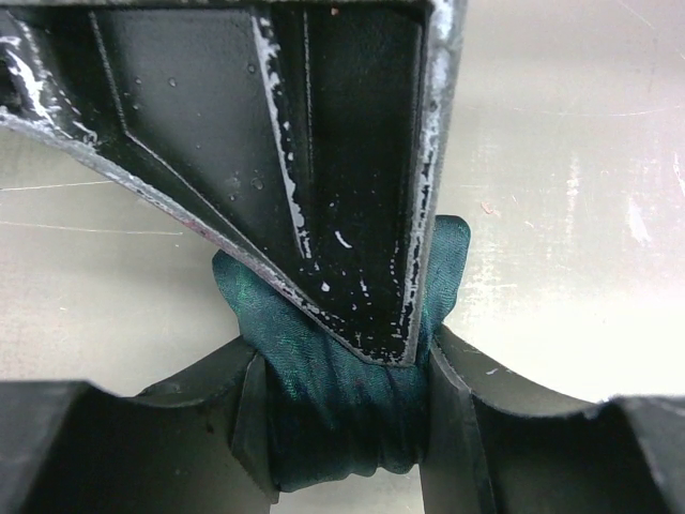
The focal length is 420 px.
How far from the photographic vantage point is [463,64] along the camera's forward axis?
0.516ft

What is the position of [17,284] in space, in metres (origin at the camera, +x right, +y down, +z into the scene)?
(-0.127, 0.010, 0.159)

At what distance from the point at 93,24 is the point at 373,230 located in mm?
55

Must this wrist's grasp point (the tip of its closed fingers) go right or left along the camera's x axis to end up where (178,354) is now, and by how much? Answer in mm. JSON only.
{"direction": "left", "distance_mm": 65}

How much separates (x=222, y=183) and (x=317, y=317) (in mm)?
37

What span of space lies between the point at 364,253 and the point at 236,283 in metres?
0.049

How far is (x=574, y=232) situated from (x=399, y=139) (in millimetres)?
112

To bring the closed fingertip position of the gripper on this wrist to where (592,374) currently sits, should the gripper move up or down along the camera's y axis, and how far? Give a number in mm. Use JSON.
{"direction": "down", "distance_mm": 23}

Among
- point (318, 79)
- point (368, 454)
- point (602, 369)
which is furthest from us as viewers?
point (602, 369)

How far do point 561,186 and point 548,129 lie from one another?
2.2cm

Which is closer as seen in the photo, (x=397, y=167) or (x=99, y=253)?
(x=397, y=167)

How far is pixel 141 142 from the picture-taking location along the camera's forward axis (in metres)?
0.072

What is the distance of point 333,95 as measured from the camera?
6.7 cm

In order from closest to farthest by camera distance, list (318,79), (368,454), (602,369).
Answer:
(318,79) < (368,454) < (602,369)

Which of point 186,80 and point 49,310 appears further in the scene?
point 49,310

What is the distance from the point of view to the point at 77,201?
0.525 ft

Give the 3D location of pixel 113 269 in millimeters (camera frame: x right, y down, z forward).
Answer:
(-89, 4, 159)

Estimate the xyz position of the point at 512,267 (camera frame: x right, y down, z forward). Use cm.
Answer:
(6.0, 0.3, 15.3)

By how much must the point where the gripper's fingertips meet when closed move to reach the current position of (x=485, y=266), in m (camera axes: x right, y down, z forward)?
(0.050, -0.016, 0.005)

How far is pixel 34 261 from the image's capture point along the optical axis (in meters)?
0.159

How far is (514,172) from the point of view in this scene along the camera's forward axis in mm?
155

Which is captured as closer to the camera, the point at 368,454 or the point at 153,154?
the point at 153,154

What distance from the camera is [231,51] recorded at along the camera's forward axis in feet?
0.208

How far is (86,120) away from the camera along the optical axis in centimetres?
6.5

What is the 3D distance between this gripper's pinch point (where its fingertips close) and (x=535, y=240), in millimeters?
73

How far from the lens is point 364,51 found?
0.062 meters

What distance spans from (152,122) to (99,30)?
0.048ft
